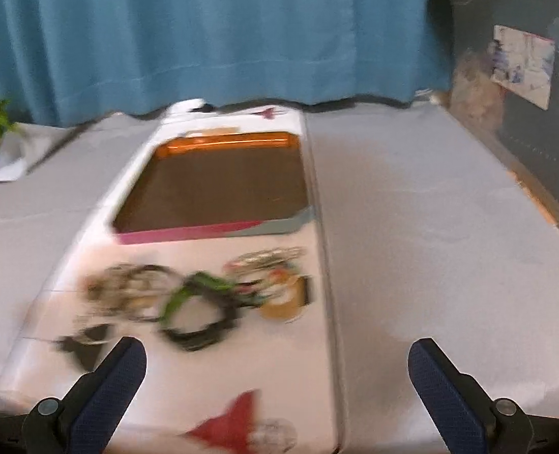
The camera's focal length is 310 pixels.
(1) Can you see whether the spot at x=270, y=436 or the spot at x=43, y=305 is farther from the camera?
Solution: The spot at x=43, y=305 is deeper.
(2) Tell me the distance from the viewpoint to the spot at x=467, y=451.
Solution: Its depth is about 5.6 centimeters.
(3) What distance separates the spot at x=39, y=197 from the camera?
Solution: I'd estimate 46.4 centimeters.
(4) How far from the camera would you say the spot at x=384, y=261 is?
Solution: Close to 30.1 centimeters.
